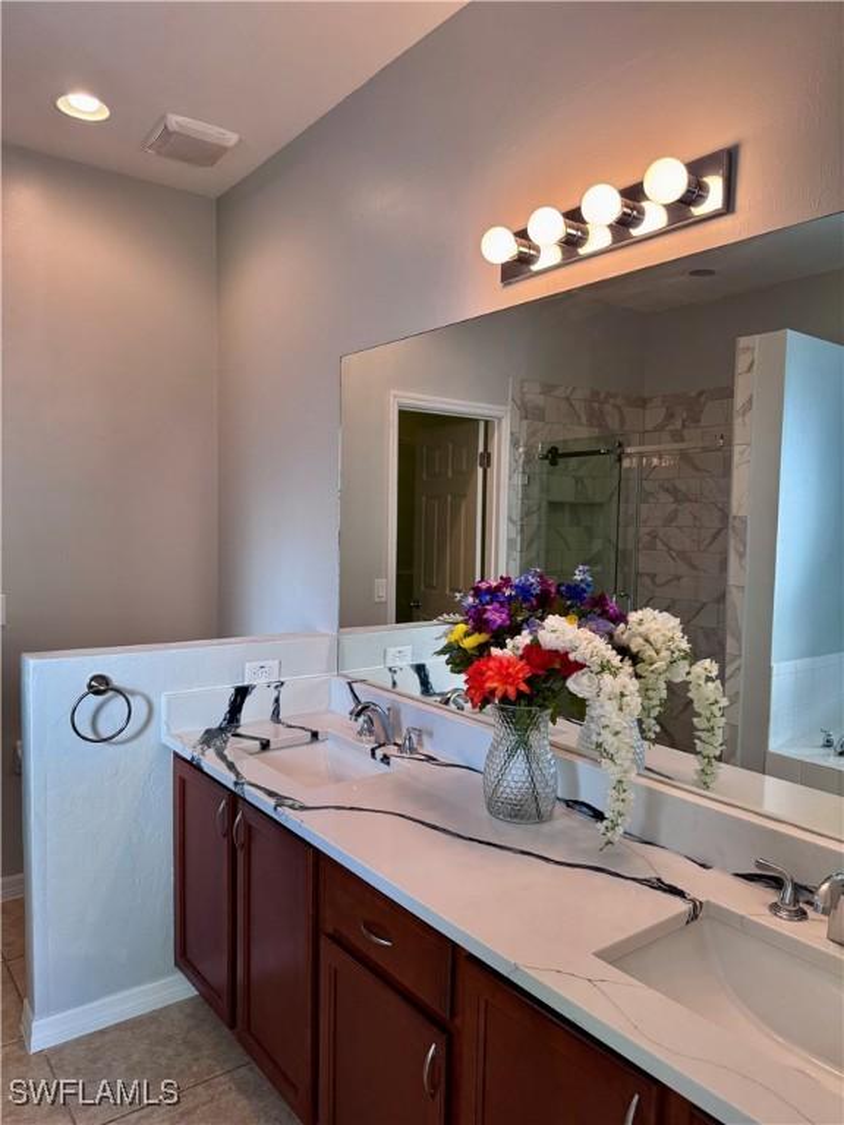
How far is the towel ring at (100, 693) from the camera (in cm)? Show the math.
Opposite edges: (101, 673), (101, 745)
True size ≈ 21.0 cm
Apparent size = 745 - 673 = 72 px
Focal length ≈ 770 px
Depth = focal length · true size / apparent size = 770 · 21.0 / 72 = 224.6 cm
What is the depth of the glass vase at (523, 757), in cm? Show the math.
Opposite edges: (520, 706), (519, 824)
True size ≈ 25.3 cm
Apparent size = √((520 - 519)² + (824 - 706)²) = 118 px
Depth = focal length · true size / apparent size = 770 · 25.3 / 118 = 165.1 cm
